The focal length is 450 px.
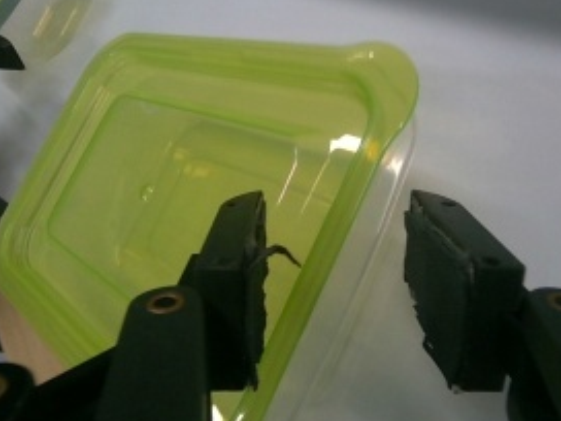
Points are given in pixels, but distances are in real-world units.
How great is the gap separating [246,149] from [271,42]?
0.05 meters

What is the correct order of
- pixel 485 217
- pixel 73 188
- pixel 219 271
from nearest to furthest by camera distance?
1. pixel 219 271
2. pixel 485 217
3. pixel 73 188

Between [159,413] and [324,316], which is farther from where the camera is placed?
[324,316]

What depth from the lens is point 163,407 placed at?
0.05 meters

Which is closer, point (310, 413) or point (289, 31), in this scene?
point (310, 413)

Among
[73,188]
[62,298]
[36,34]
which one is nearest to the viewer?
[62,298]

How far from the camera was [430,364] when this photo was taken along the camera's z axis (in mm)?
127

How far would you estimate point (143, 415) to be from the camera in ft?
0.17

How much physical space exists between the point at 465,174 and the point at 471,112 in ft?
0.07

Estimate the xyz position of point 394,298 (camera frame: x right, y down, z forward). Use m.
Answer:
(0.036, 0.027, 0.139)

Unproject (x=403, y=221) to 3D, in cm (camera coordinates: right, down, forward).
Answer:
(3.9, 0.4, 14.3)

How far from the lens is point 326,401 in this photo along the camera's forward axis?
140mm

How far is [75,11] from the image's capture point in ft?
1.13

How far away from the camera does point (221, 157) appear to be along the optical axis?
19.7 centimetres

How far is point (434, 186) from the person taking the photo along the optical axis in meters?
0.14

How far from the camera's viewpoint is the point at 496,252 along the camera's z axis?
0.07 metres

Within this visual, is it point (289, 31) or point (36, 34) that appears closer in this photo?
point (289, 31)

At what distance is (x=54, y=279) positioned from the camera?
0.24 metres

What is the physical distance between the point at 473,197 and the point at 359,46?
78mm

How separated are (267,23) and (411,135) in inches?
4.08

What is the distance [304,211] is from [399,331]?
0.177 ft

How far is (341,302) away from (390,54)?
0.09 meters

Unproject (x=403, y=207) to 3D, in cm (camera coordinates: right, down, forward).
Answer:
(4.0, -0.1, 14.4)
